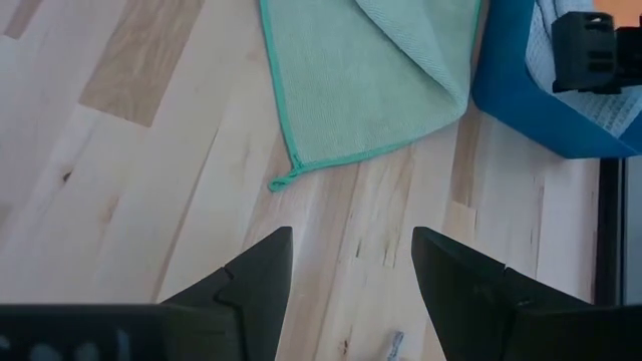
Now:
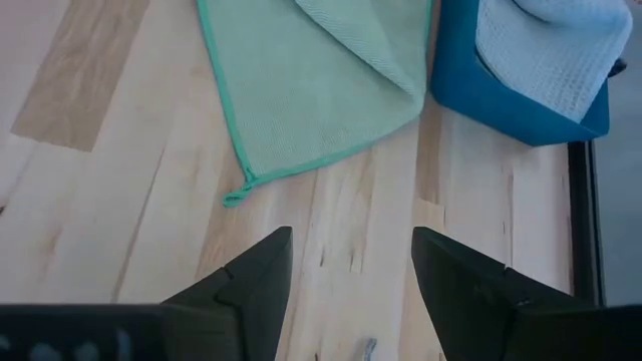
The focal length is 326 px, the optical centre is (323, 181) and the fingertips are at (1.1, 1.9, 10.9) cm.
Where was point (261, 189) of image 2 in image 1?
[306, 177]
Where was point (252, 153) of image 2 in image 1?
[299, 141]
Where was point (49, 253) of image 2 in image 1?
[106, 222]
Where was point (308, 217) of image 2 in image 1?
[348, 208]
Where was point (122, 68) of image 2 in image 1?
[184, 47]
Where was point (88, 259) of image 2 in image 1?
[141, 231]
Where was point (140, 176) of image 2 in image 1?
[194, 155]
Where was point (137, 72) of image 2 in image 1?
[197, 52]
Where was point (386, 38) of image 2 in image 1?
[435, 38]
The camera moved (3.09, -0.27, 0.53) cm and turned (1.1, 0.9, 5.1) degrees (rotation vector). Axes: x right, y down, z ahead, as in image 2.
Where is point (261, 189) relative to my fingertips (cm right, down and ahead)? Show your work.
Match in image 1: (306, 177)
Lens distortion: small
Corrected for the turn = (306, 177) rotated by (-1.1, -0.9, -5.1) degrees = (301, 185)
Shift in x = 301 - 261 = 40 px
Pixels from centre = 301 - 323 = -22 px
Depth = (focal length · move right - pixels from centre · move ahead) / shift = (326 · 3.09 - (-22) · 0.53) / 40 = (1007.34 - (-11.66)) / 40 = 1019 / 40 = 25.5 cm
Right of the camera = (x - centre x) · depth / focal length = (261 - 323) · 25.5 / 326 = -4.8 cm
Down from the camera = (y - centre y) · depth / focal length = (189 - 181) · 25.5 / 326 = 0.6 cm
Offset = (right, down, depth) - fingertips = (-4.8, 0.6, 25.5) - (1.1, 1.9, 10.9) = (-5.9, -1.3, 14.6) cm
Is that point where the fingertips would close? no
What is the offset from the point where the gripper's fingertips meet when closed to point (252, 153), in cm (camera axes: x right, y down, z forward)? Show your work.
Match in image 1: (299, 141)
Lens distortion: small
Corrected for the turn = (299, 141) rotated by (-1.1, -0.9, -5.1) degrees = (291, 150)
Shift in x = 291 - 252 = 39 px
Pixels from centre = 291 - 323 = -32 px
Depth = (focal length · move right - pixels from centre · move ahead) / shift = (326 · 3.09 - (-32) · 0.53) / 39 = (1007.34 - (-16.96)) / 39 = 1024.3 / 39 = 26.3 cm
Right of the camera = (x - centre x) · depth / focal length = (252 - 323) · 26.3 / 326 = -5.7 cm
Down from the camera = (y - centre y) · depth / focal length = (153 - 181) · 26.3 / 326 = -2.3 cm
Offset = (right, down, depth) - fingertips = (-5.7, -2.3, 26.3) - (1.1, 1.9, 10.9) = (-6.8, -4.2, 15.4) cm
Is that point where the fingertips would close? no
